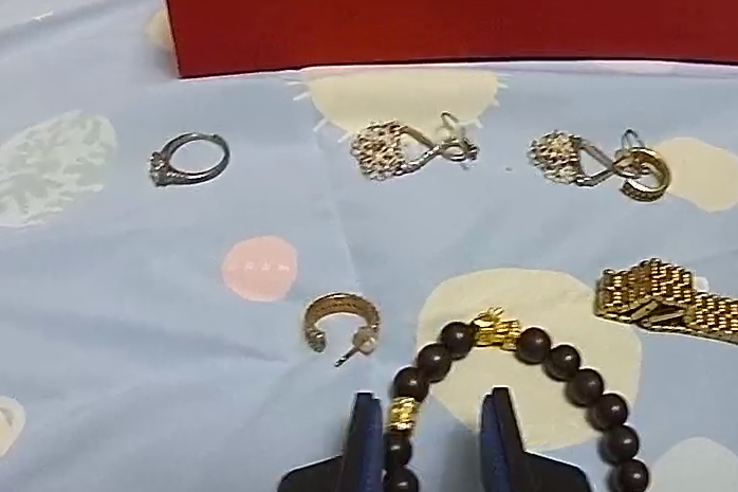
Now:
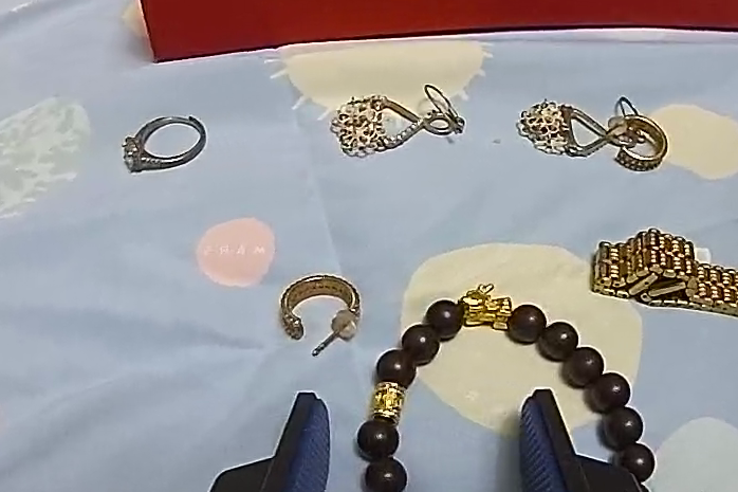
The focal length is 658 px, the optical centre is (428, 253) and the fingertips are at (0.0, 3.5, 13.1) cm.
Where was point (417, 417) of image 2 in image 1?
[430, 430]
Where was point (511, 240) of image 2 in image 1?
[520, 265]
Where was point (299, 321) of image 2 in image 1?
[322, 335]
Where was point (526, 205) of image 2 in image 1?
[535, 232]
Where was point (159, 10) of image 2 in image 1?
[185, 28]
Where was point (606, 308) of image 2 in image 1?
[608, 332]
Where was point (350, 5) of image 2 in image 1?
[370, 31]
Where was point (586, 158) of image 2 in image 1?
[592, 187]
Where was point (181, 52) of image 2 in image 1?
[206, 70]
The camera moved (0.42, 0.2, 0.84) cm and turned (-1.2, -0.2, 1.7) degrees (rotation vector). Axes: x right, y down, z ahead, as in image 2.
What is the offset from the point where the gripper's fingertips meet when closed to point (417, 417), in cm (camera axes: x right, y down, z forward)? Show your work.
In image 1: (430, 430)
Lens distortion: small
Without the rotation = (430, 430) rotated by (1.2, 0.2, -1.7) degrees = (437, 415)
Shift in x = 437 - 417 = 20 px
Pixels from centre = 437 - 428 = 9 px
Depth = (focal length * move right - pixels from centre * move ahead) / shift = (658 * 0.42 - 9 * 0.84) / 20 = (276.36 - 7.56) / 20 = 268.8 / 20 = 13.4 cm
Right of the camera = (x - centre x) * depth / focal length = (417 - 428) * 13.4 / 658 = -0.2 cm
Down from the camera = (y - centre y) * depth / focal length = (417 - 253) * 13.4 / 658 = 3.3 cm
Offset = (right, down, depth) - fingertips = (-0.2, 3.3, 13.4) - (0.0, 3.5, 13.1) = (-0.2, -0.2, 0.3) cm
Between the fingers? yes
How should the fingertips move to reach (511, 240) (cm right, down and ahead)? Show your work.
In image 1: (520, 265)
Lens distortion: too large to triangulate
Depth by eye: about 15.6 cm
Right of the camera = (x - centre x) * depth / focal length = (511 - 428) * 15.6 / 658 = 2.0 cm
Down from the camera = (y - centre y) * depth / focal length = (240 - 253) * 15.6 / 658 = -0.3 cm
Offset = (right, down, depth) - fingertips = (2.0, -0.3, 15.6) - (0.0, 3.5, 13.1) = (2.0, -3.8, 2.5) cm
Between the fingers? no
